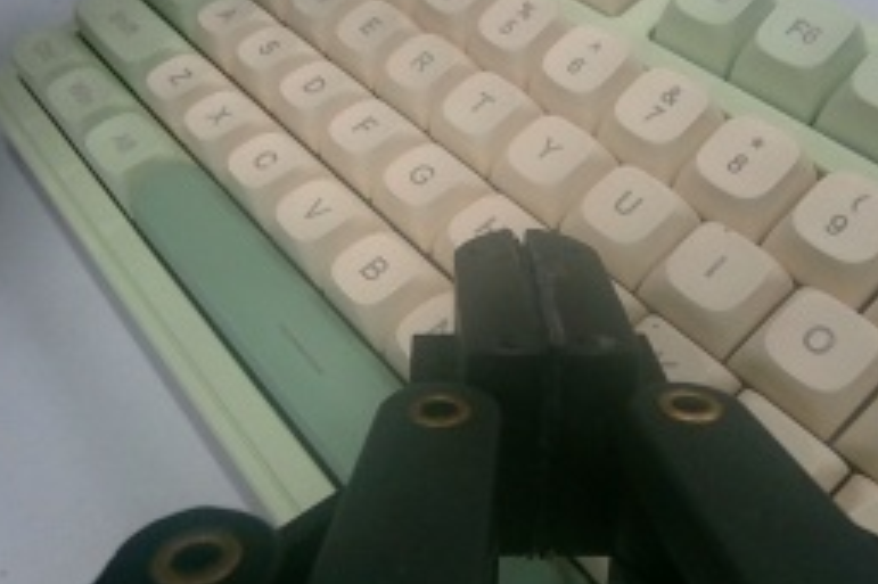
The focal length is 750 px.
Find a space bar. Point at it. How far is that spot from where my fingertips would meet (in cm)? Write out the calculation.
Where the fingertips would meet: at (525, 344), depth ≈ 11.2 cm
Space bar: at (326, 377), depth ≈ 12.2 cm
Ahead = object depth − fingertip depth = 12.2 − 11.2 = 1.0 cm
Right of the fingertips ≈ -3.2 cm
Down from the fingertips ≈ 0.6 cm
Total distance = √(ahead² + right² + down²) = √(1.0² + (-3.2)² + 0.6²) = 3.4 cm
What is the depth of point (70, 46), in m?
0.184
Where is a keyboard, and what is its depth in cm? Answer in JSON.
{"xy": [384, 73], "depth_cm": 15.6}
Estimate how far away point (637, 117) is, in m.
0.133
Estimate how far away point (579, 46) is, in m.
0.143
